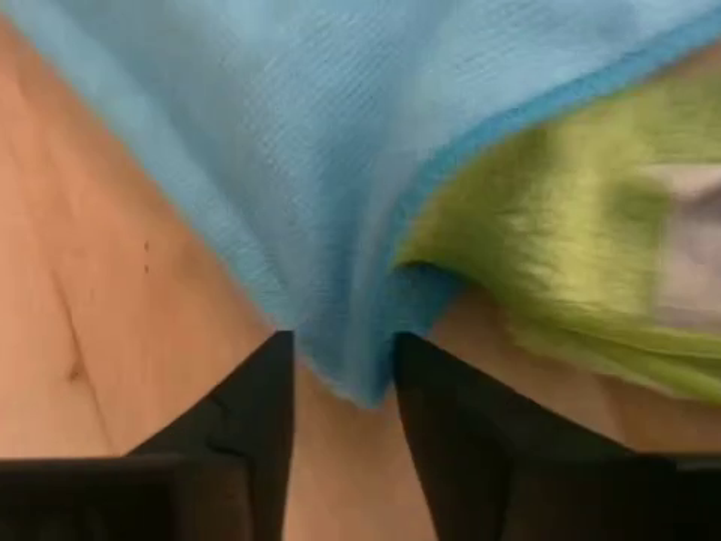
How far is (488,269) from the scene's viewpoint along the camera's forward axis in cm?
10.0

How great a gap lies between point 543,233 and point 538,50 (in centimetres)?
3.8

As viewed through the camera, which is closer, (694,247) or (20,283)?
(694,247)

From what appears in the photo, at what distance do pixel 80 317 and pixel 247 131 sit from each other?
0.070 meters

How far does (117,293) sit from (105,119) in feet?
0.162

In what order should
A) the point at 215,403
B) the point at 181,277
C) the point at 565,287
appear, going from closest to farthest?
the point at 215,403 → the point at 565,287 → the point at 181,277

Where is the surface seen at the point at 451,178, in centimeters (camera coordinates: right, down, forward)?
(1.8, -1.8, 10.0)

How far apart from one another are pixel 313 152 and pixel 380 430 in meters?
0.065

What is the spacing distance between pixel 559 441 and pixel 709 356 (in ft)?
0.168

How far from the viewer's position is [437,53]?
107 millimetres

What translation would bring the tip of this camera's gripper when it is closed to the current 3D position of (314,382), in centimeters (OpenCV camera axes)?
(-1.0, 0.8, 0.5)

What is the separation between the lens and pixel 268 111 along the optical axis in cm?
11.3

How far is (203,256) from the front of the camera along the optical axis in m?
0.122

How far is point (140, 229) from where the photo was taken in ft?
0.413

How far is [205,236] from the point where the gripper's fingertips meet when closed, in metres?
0.048

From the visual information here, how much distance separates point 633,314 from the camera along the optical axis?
9.7 cm

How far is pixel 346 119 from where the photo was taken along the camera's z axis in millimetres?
111

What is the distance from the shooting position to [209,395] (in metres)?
0.073

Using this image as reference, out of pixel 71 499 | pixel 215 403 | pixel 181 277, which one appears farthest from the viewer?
pixel 181 277

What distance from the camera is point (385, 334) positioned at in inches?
4.23

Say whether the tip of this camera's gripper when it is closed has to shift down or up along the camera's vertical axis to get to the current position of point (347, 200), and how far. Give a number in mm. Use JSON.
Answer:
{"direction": "up", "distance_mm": 34}

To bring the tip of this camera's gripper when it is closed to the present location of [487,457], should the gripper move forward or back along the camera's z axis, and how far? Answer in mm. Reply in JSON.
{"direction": "back", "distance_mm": 42}

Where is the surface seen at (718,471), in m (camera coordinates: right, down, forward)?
(0.026, 0.015, 0.039)

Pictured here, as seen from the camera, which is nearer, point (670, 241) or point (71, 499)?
point (71, 499)

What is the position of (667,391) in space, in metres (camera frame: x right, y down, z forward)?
(0.059, 0.023, 0.101)

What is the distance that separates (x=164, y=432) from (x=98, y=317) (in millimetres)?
81

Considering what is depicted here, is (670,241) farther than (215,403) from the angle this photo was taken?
Yes
